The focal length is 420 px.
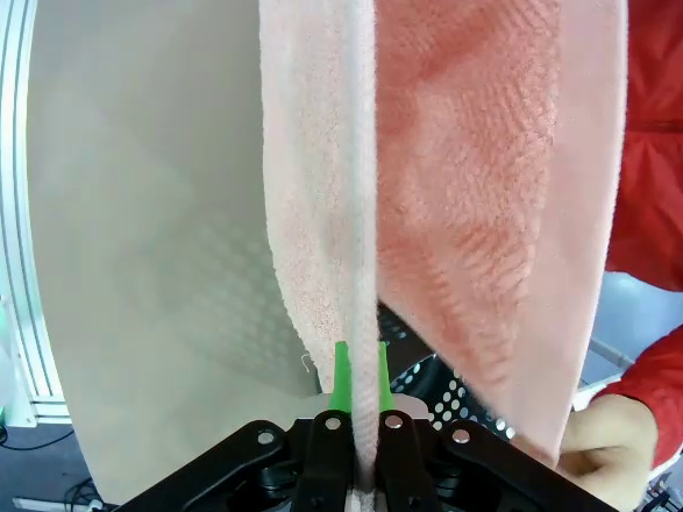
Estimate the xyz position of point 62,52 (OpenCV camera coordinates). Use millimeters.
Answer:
(-321, -235, 367)

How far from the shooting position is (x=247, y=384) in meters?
0.534

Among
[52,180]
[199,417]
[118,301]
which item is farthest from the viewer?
[199,417]

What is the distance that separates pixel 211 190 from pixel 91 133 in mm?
160

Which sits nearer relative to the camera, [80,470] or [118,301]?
[118,301]

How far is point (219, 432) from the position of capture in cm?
54.0

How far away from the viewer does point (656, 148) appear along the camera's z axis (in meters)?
0.325

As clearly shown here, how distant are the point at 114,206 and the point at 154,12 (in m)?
0.230

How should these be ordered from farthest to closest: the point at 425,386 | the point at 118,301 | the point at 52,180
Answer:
the point at 425,386
the point at 118,301
the point at 52,180

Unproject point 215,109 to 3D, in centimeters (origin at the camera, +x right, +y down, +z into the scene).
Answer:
(-14.1, -16.5, 44.1)

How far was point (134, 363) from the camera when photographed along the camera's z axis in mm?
482

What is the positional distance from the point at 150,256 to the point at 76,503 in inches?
71.80

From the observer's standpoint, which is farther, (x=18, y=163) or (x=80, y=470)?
(x=80, y=470)

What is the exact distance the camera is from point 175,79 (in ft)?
1.372

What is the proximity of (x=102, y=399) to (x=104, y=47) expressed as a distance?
44.4cm

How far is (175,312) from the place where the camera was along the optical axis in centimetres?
48.3

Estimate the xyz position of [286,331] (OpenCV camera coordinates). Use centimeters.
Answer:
(-7.0, 9.6, 53.0)

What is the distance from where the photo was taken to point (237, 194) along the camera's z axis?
1.551 feet

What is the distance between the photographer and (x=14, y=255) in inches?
20.47

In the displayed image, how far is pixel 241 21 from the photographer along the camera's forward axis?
1.382 ft

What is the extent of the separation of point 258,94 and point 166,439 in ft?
1.548

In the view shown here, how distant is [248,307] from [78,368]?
247 mm

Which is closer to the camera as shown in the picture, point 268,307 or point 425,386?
point 268,307
